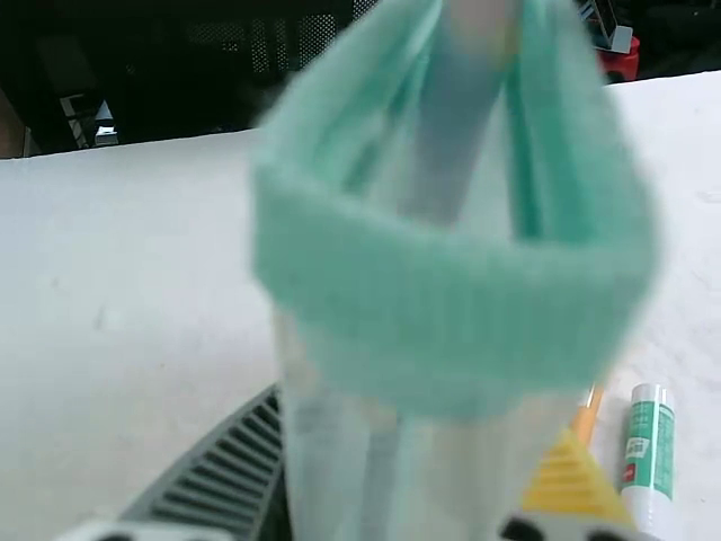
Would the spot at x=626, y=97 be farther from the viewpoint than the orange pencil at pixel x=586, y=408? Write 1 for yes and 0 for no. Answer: 1
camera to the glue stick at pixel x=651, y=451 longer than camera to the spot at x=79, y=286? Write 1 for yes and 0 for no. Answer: 0
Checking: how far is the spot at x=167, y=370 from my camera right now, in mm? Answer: Roughly 277 millimetres.
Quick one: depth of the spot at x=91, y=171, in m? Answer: Roughly 0.411 metres.
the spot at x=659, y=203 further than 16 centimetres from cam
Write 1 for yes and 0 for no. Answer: 1
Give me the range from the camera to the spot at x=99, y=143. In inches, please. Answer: Roughly 25.1 inches.
